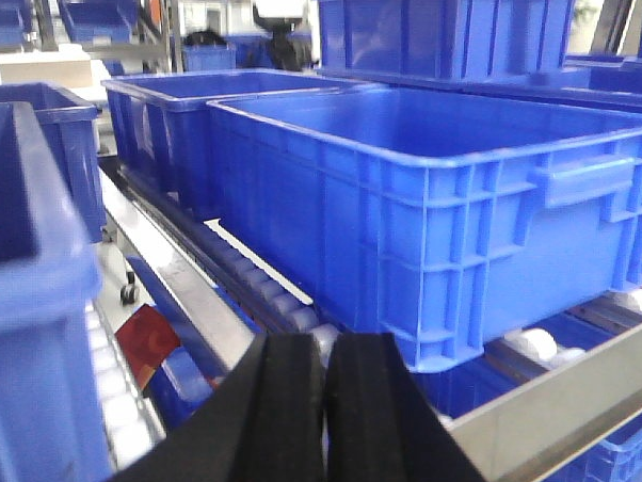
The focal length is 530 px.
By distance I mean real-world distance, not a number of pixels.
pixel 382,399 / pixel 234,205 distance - 57.7 centimeters
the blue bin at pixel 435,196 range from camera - 34.3 centimeters
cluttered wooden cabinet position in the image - not visible
